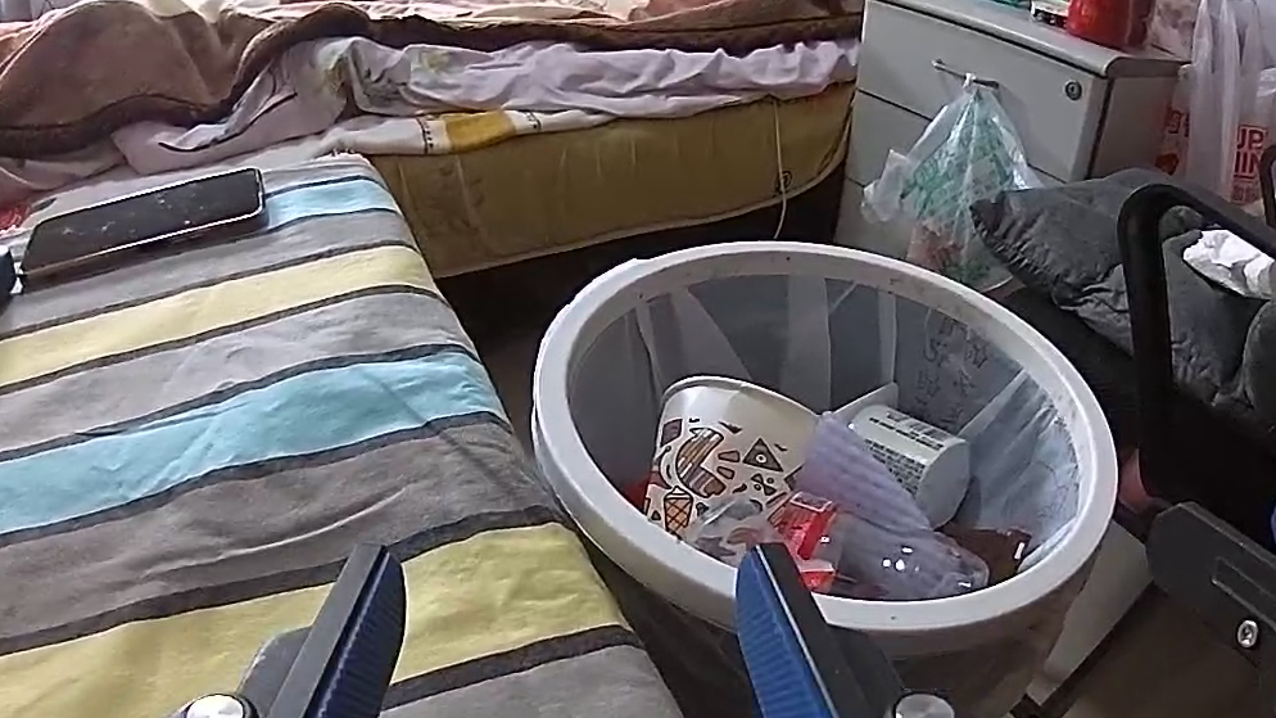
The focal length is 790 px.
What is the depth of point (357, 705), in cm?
9.2
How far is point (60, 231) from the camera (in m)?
0.411
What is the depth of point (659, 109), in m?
0.971
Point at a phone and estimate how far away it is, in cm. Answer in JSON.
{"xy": [144, 221], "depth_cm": 41.8}
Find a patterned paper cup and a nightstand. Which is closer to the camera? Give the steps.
Patterned paper cup: pixel (715, 452), depth: about 29.3 cm
Nightstand: pixel (1009, 81), depth: about 80.0 cm
Compare the depths: 29.3 < 80.0
Answer: patterned paper cup
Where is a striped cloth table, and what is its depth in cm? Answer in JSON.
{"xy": [9, 484], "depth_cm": 24.9}
